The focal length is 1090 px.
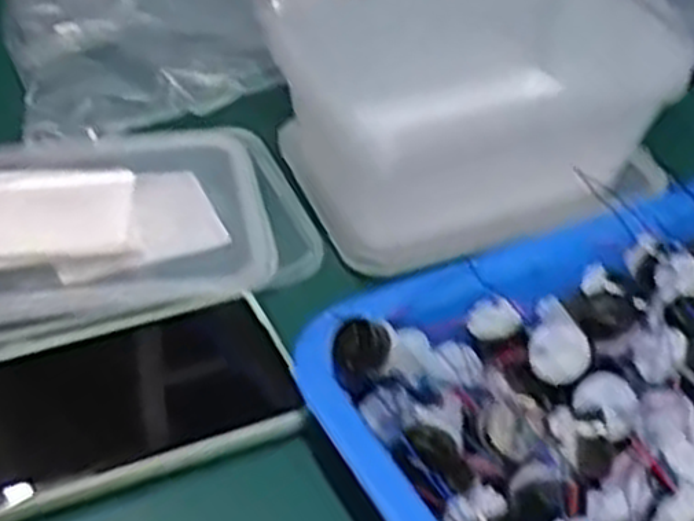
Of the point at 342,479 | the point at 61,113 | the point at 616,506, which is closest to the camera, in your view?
the point at 616,506

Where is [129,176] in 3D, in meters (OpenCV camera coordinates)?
(-0.101, -0.039, 0.500)

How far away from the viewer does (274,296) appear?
0.47 meters

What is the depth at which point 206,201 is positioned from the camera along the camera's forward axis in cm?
49.2

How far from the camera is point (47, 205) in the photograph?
0.48 meters

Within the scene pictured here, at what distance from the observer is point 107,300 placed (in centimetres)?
45.1

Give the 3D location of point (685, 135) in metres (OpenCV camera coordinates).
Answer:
(0.164, -0.061, 0.532)

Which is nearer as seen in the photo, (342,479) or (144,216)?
(342,479)

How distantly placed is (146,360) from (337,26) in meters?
0.17

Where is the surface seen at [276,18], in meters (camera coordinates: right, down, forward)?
(-0.031, -0.107, 0.478)

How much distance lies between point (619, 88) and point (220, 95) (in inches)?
7.79

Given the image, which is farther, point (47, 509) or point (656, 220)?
point (656, 220)

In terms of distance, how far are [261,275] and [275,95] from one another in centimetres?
12.6

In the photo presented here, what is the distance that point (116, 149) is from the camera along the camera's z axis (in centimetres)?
51.7

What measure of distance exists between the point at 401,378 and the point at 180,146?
0.18m

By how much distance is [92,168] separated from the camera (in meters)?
0.50

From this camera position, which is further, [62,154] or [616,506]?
[62,154]

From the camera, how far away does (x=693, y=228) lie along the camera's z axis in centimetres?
48.3

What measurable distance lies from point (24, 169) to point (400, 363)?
0.21 m

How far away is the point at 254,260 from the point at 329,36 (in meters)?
0.11

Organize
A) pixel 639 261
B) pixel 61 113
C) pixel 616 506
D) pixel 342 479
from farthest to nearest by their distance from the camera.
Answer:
1. pixel 61 113
2. pixel 639 261
3. pixel 342 479
4. pixel 616 506

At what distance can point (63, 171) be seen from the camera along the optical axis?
0.50 meters

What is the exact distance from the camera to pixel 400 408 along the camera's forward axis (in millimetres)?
398
